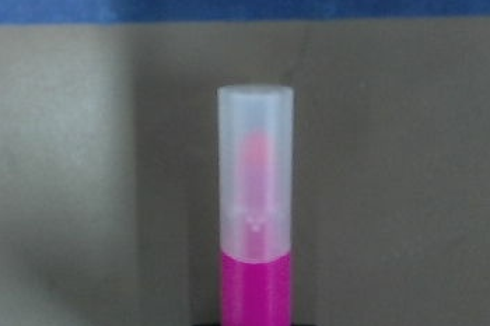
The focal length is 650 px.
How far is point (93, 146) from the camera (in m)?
0.147
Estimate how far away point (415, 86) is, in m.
0.147
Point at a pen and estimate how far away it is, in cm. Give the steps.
Location: (254, 111)
Edges: (221, 276), (289, 276)
Size in pixels = 289 - 221 = 68 px
Real size ~ 1.5 cm
Depth = focal length * real size / size in pixels = 650 * 1.5 / 68 = 14.3 cm
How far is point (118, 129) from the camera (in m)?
0.146
